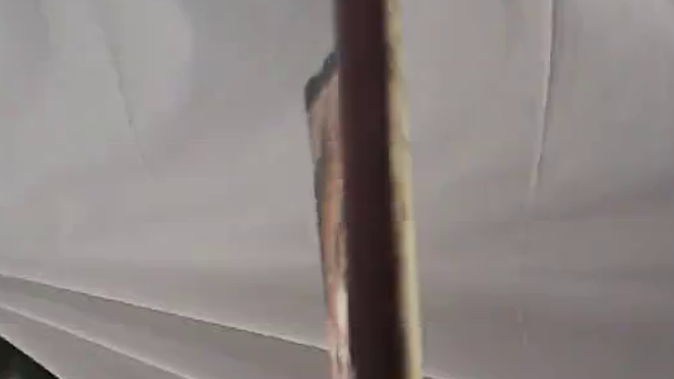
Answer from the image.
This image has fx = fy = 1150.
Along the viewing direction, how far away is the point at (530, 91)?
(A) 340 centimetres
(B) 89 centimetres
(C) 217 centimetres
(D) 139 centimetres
D
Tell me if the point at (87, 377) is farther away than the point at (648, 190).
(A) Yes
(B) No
A
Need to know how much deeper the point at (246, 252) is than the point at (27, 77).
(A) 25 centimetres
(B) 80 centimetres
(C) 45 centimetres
A
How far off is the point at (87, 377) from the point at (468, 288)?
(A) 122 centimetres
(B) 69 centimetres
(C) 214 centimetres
B
